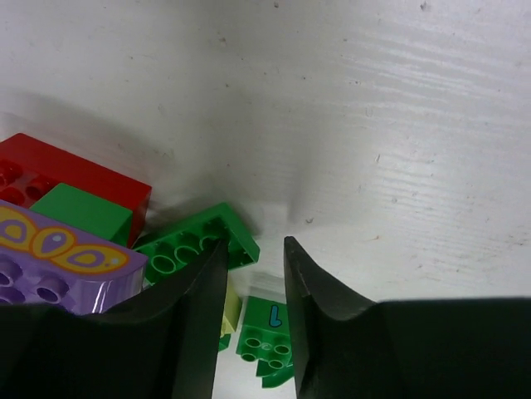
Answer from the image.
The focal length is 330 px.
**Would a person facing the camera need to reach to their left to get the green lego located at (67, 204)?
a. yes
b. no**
b.

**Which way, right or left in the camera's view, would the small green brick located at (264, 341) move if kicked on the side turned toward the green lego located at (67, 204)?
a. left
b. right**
b.

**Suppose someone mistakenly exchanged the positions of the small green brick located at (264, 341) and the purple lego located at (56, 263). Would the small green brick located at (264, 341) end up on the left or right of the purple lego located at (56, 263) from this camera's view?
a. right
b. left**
b.

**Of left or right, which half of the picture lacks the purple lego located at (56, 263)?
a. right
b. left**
a.

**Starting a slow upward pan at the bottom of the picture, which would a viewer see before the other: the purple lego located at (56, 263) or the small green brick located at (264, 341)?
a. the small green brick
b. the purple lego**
a.

